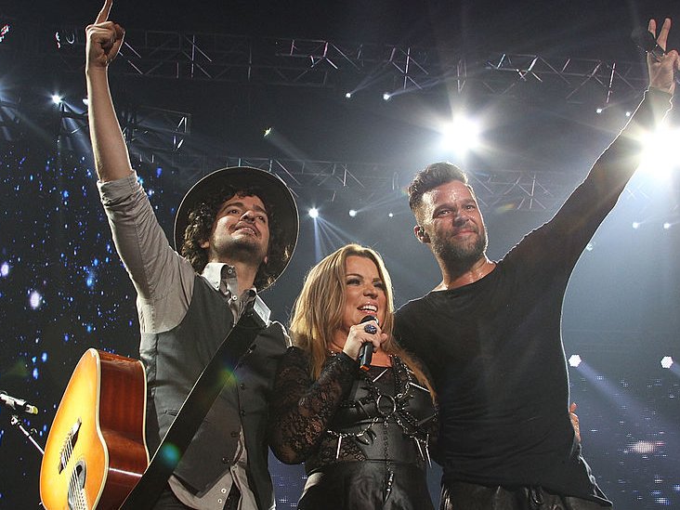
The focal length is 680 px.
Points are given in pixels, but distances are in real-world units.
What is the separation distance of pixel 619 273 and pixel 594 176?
29.2 feet

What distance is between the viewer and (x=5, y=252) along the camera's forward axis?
6973mm

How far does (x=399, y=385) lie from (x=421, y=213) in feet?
2.32

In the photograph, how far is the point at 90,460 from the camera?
1833mm

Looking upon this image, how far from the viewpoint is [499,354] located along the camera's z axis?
2.29m

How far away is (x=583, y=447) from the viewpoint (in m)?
9.27

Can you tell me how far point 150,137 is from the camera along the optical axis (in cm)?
864

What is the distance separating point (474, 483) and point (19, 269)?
6205 mm

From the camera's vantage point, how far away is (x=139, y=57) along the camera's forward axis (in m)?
6.99

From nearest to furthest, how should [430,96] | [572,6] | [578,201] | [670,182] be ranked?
[578,201]
[572,6]
[430,96]
[670,182]

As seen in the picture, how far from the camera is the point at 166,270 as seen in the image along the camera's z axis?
2107 millimetres

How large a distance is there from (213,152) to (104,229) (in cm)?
164

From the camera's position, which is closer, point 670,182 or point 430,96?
point 430,96

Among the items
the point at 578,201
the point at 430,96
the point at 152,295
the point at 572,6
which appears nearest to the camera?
the point at 152,295

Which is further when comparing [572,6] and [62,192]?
[62,192]

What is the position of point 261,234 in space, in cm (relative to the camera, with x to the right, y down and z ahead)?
(-28, -7, 247)

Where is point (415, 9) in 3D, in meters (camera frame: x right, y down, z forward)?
(0.71, -2.29, 6.35)

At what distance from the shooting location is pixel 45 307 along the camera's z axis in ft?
23.9

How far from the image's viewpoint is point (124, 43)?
6807mm

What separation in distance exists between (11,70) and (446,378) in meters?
6.33

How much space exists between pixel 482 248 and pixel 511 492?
35.7 inches

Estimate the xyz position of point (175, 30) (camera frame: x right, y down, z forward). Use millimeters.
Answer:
(-1644, -2243, 6812)

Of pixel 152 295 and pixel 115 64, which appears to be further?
pixel 115 64
